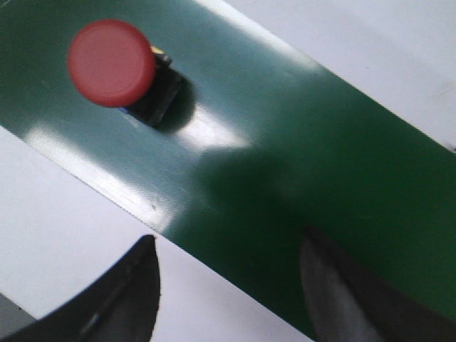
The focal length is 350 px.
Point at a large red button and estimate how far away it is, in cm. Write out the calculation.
Position in the image: (111, 60)
Opposite edges: (111, 19), (111, 106)
Size in pixels = 106 − 19 = 87 px
Physical size ≈ 3.8 cm
Distance from the camera = focal length × physical size ÷ size in pixels = 350 × 3.8 ÷ 87 = 15.3 cm
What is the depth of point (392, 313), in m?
0.07
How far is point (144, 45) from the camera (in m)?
0.16
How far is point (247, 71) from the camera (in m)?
0.22
